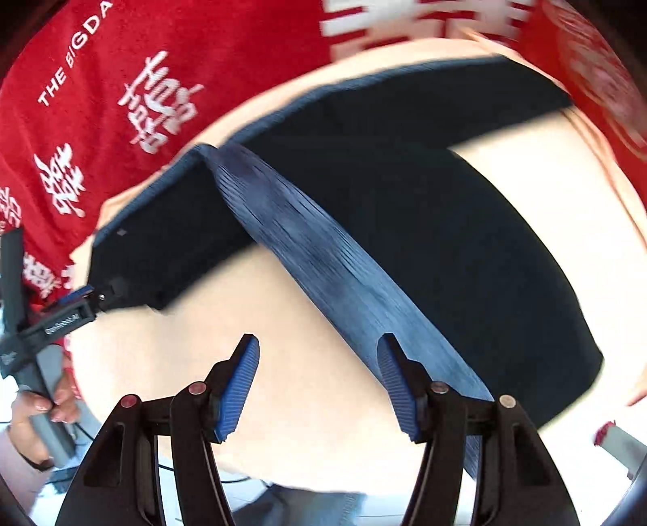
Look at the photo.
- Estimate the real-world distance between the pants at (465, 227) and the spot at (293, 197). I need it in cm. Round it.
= 13
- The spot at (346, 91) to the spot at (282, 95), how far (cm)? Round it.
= 10
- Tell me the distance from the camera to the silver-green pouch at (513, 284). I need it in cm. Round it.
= not in this picture
